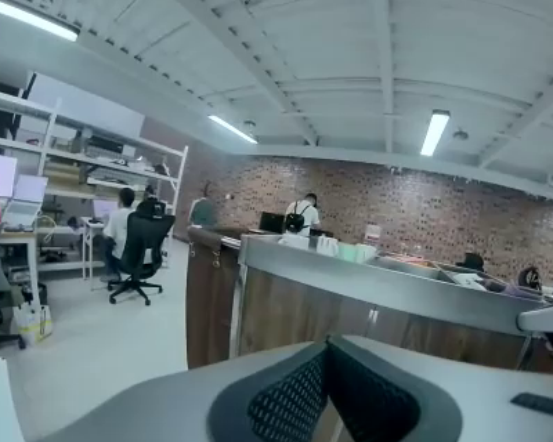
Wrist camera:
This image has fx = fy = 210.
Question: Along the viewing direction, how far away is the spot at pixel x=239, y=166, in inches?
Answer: The spot at pixel x=239, y=166 sits about 199.8 in away.

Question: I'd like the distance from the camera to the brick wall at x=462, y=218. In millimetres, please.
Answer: I'd estimate 2700 mm.

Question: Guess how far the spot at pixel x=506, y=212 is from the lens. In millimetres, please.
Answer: Looks like 2280 mm.

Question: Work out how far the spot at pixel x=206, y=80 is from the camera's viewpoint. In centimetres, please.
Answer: Roughly 283.9 cm from the viewpoint.

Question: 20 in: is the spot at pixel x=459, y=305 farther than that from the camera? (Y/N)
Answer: N

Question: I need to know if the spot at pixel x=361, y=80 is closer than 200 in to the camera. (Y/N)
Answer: Y

